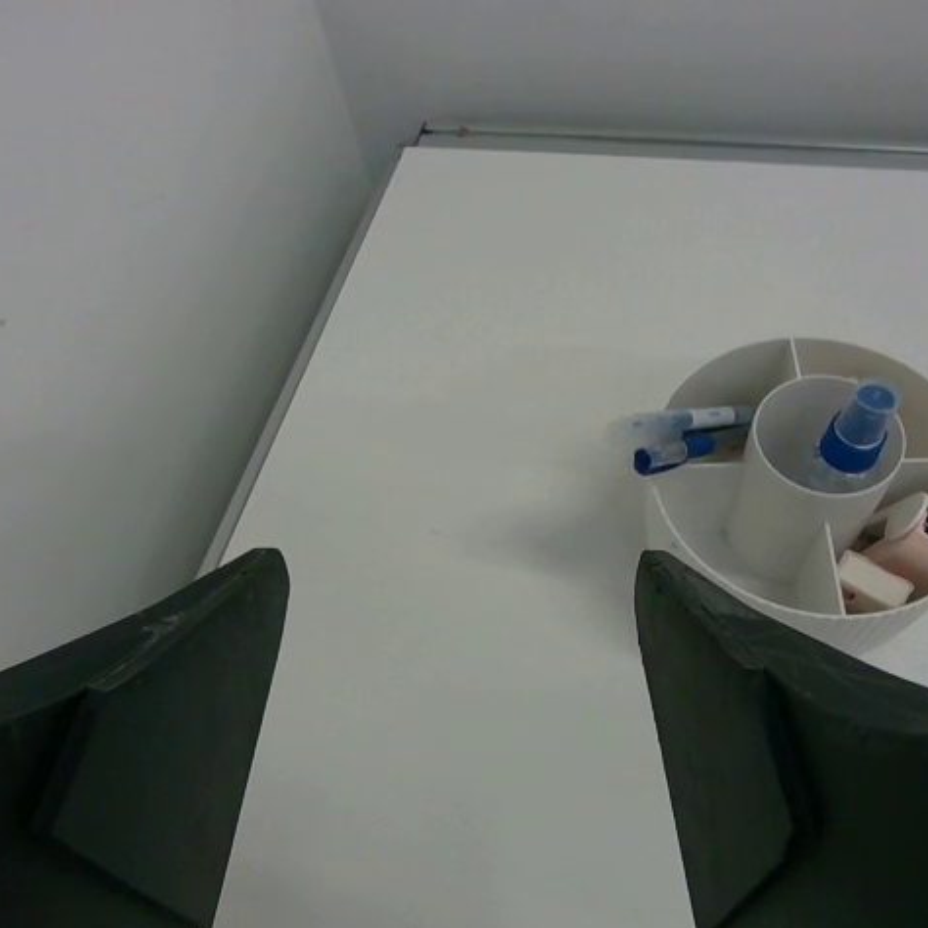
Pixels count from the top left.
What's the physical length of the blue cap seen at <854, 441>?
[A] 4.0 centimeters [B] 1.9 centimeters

[A] 4.0 centimeters

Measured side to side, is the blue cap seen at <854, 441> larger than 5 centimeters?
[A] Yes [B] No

[B] No

